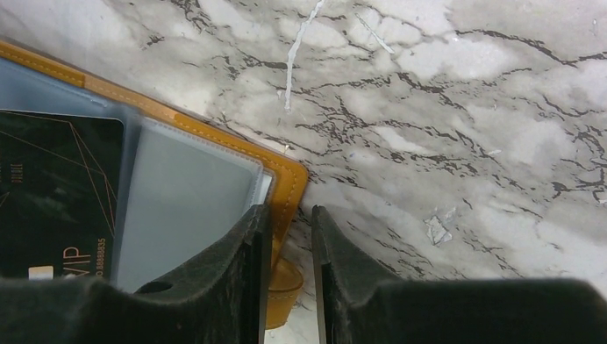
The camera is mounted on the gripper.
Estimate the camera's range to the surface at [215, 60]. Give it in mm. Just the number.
144
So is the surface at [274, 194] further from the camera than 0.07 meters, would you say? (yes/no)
Yes.
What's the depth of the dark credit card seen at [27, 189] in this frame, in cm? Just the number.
14.0
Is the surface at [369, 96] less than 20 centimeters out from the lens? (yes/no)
Yes.
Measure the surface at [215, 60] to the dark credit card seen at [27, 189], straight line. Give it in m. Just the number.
0.085
